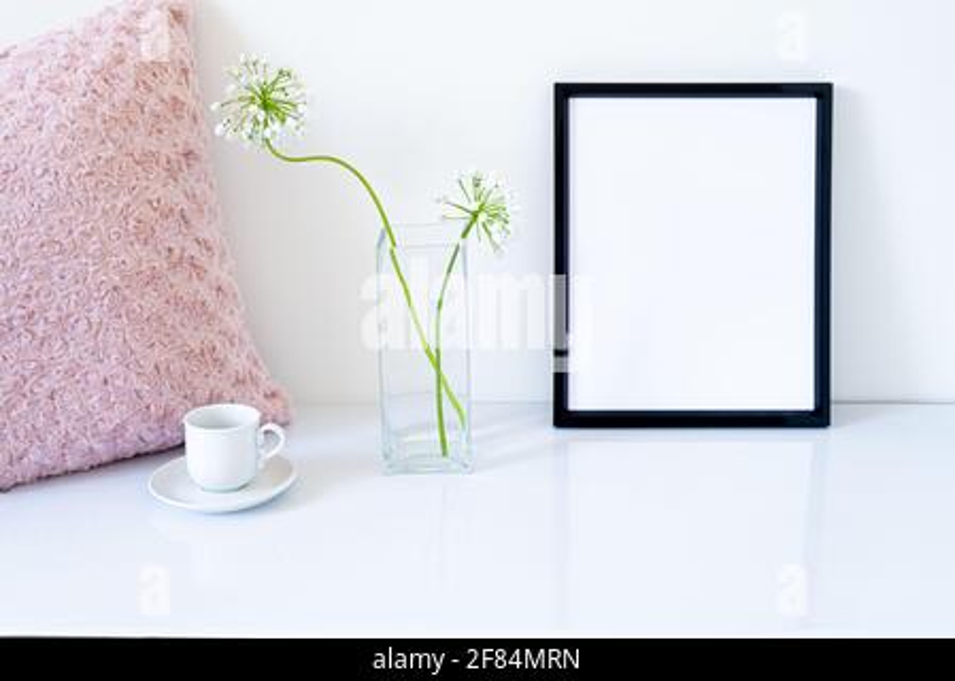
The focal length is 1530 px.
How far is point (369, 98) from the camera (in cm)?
136.7
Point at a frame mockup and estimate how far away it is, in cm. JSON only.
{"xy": [694, 254], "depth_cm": 135.6}
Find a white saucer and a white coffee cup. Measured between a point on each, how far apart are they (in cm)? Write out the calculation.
White saucer: pixel (220, 501), depth ≈ 118.5 cm
White coffee cup: pixel (228, 445), depth ≈ 118.9 cm
Gap in the image plane ≈ 4.3 cm
Depth gap = 118.9 − 118.5 = 0.4 cm
Total distance = √(gap in the image plane² + depth gap²) = √(4.3² + 0.4²) = 4.3 cm
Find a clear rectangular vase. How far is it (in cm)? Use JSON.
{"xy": [424, 350], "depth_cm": 129.7}
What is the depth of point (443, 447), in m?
1.29
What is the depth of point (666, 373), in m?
1.36
